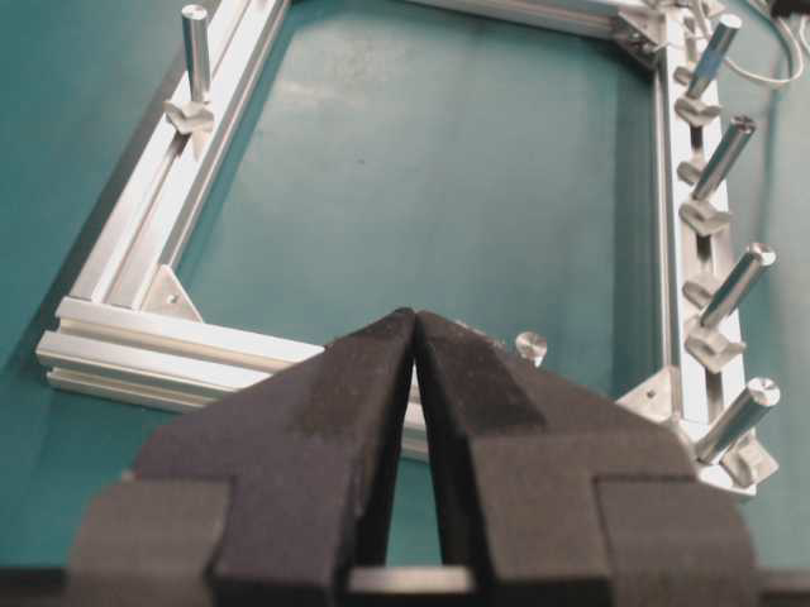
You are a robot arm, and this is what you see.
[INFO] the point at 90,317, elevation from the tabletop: 0.03 m.
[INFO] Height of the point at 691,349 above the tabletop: 0.03 m.
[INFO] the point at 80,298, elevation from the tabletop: 0.03 m.
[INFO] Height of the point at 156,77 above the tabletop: 0.00 m.
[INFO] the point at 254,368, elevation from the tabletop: 0.02 m.
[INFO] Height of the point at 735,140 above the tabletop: 0.08 m.
